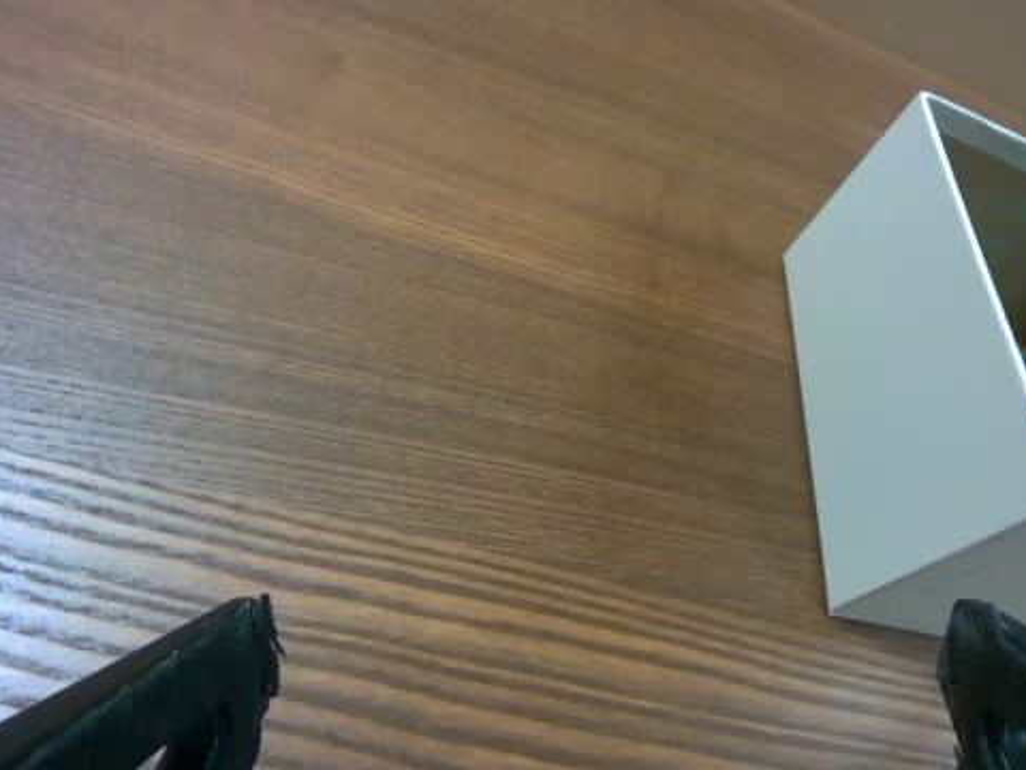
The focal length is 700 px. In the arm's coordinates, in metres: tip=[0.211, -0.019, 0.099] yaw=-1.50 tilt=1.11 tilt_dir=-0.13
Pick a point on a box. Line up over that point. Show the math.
Box: pixel (975, 247)
Going straight down, the gripper lands at: (452, 745)
Error right in the picture ~ 0.131 m
Error up in the picture ~ 0.139 m
Picture right, in the arm's axes = (cos(yaw), sin(yaw)) = (cos(-1.50), sin(-1.50)) = (0.071, -0.997)
Picture up, in the arm's axes = (-sin(yaw), cos(yaw)) = (0.997, 0.071)
Move = error right * picture right + error up * picture up = 0.131 * (0.071, -0.997) + 0.139 * (0.997, 0.071) = (0.148, -0.121) m
New position = tip + move = (0.211, -0.019) + (0.148, -0.121) = (0.359, -0.140) m
Length of the move = sqrt(0.148**2 + (-0.121)**2) = 0.191 m
Lined up before moving (within 0.02 m)? 0.191 >= 0.02, so no
